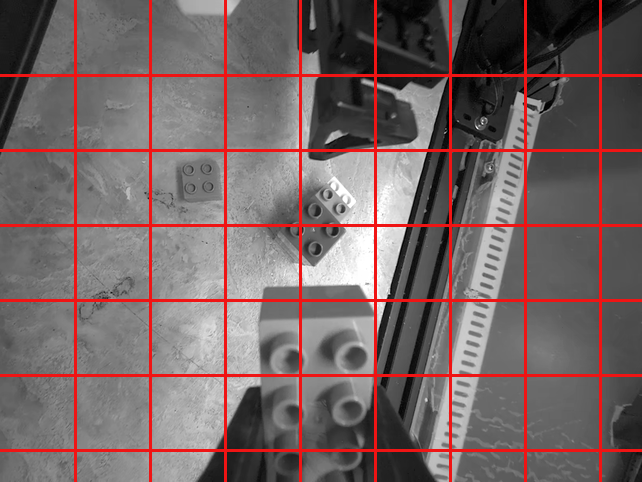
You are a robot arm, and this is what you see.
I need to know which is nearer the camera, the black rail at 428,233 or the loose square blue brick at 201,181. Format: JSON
{"estimate": "loose square blue brick"}
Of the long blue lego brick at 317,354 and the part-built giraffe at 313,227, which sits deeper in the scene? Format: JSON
{"estimate": "part-built giraffe"}
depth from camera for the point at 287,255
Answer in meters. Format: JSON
{"estimate_m": 0.283}
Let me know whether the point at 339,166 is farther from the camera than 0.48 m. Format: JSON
{"estimate": false}
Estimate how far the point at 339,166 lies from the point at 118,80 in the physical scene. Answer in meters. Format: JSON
{"estimate_m": 0.230}
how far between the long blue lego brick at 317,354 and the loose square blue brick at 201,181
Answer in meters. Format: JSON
{"estimate_m": 0.229}
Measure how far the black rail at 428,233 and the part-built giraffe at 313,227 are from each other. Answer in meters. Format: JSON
{"estimate_m": 0.139}
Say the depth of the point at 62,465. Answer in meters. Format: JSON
{"estimate_m": 0.233}
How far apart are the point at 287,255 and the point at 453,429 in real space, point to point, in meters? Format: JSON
{"estimate_m": 0.267}
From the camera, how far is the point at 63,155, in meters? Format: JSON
{"estimate_m": 0.245}
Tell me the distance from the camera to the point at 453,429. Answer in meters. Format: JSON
{"estimate_m": 0.312}
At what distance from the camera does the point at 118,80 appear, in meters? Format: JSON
{"estimate_m": 0.257}
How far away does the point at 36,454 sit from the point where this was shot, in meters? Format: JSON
{"estimate_m": 0.229}
